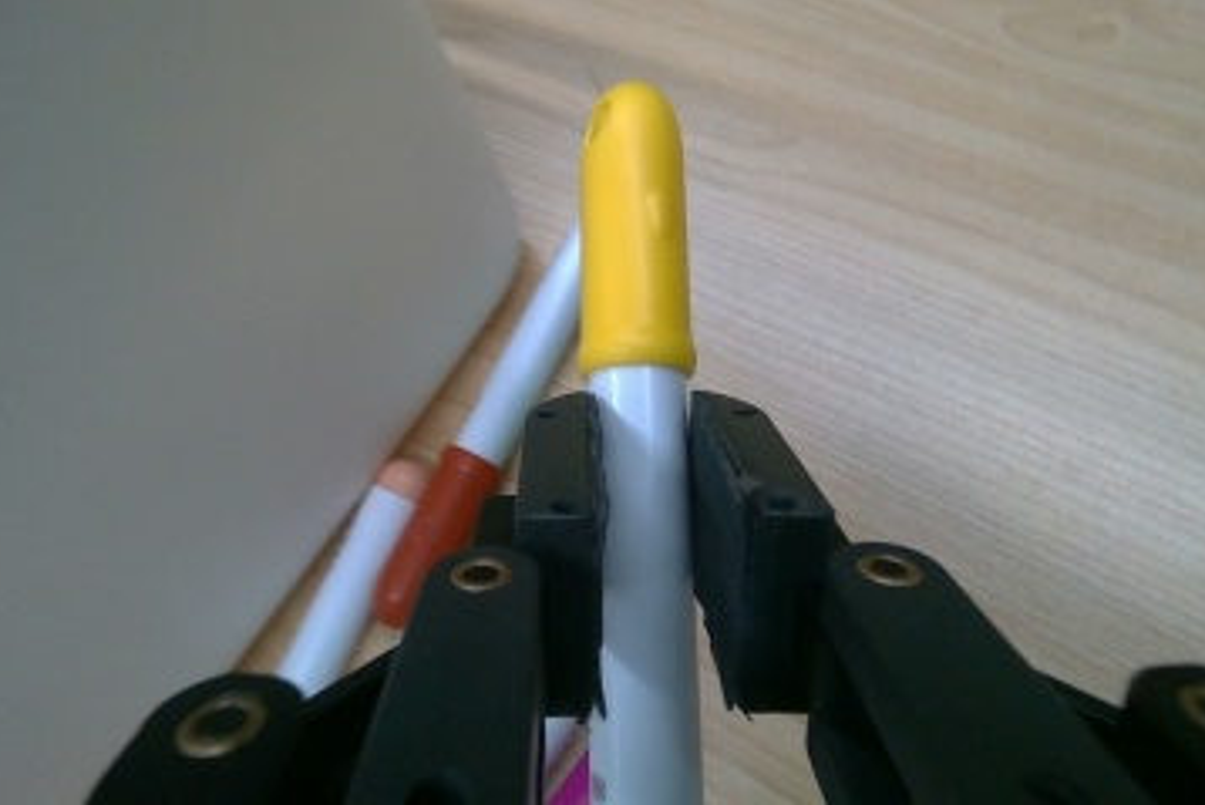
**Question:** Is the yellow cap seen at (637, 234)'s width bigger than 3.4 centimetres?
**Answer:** no

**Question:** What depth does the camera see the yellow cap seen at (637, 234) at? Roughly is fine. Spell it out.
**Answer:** ten centimetres

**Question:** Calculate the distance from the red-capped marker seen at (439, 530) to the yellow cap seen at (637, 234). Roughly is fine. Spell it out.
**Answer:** eleven centimetres

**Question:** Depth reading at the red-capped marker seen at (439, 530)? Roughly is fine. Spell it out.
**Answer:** eighteen centimetres

